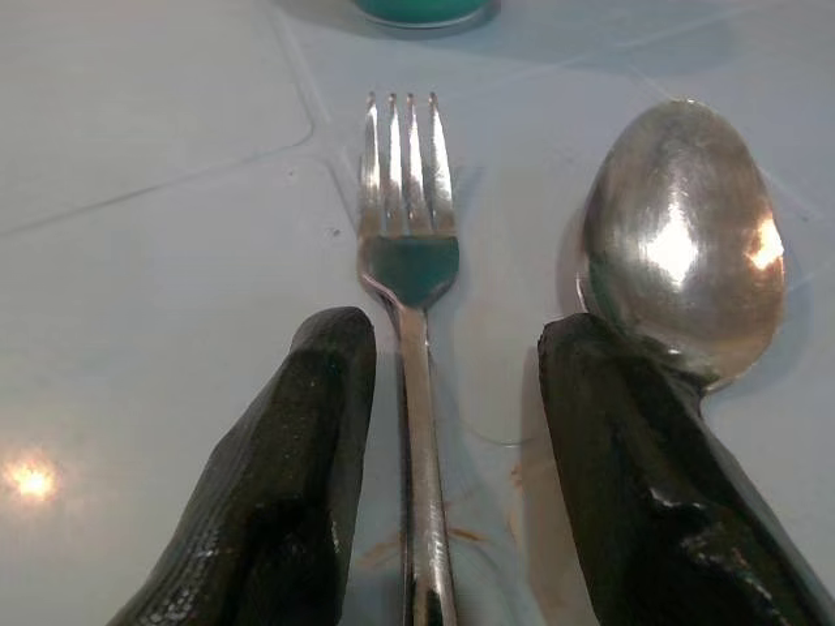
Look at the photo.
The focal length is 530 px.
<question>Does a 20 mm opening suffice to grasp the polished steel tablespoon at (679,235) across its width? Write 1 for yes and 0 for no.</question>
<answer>0</answer>
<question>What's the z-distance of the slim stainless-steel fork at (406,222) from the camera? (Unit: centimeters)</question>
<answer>13</answer>
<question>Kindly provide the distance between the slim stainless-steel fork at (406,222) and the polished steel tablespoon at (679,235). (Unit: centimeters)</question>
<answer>6</answer>
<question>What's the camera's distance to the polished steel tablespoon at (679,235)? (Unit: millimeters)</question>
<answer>103</answer>
